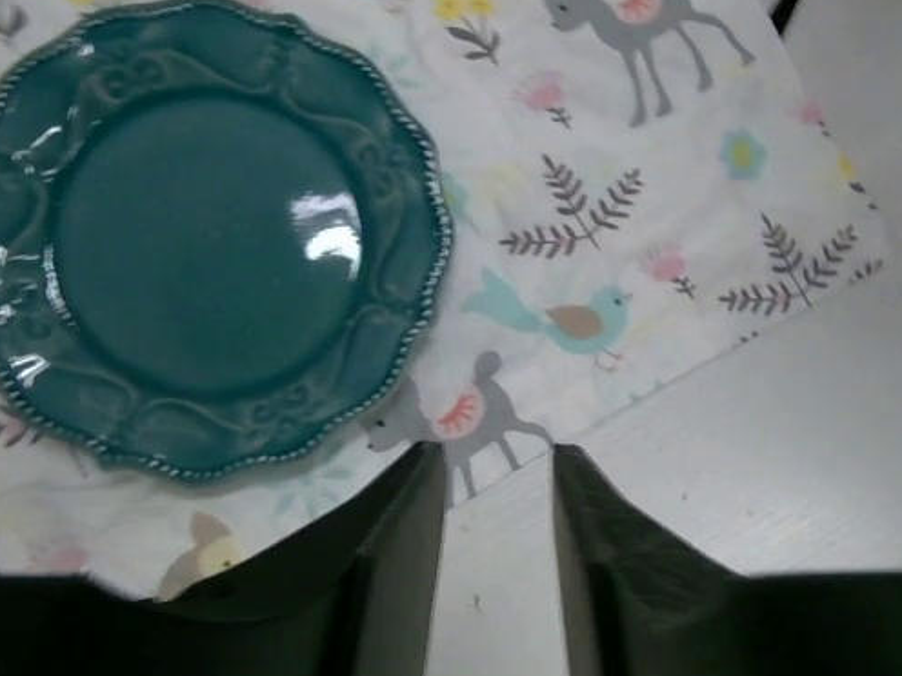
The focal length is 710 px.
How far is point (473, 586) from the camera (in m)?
0.324
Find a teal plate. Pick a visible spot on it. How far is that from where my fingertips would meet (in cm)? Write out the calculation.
Where the fingertips would meet: pixel (493, 456), depth ≈ 14.9 cm
Teal plate: pixel (195, 233), depth ≈ 31.0 cm
Forward = object depth - fingertip depth = 31.0 - 14.9 = 16.1 cm
Right of the fingertips ≈ -13.7 cm
Down from the fingertips ≈ -8.0 cm
Straight-line distance = sqrt(forward^2 + right^2 + down^2) = sqrt(16.1^2 + (-13.7)^2 + (-8.0)^2) = 22.6 cm
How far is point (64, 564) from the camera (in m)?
0.303
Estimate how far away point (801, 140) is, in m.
0.350
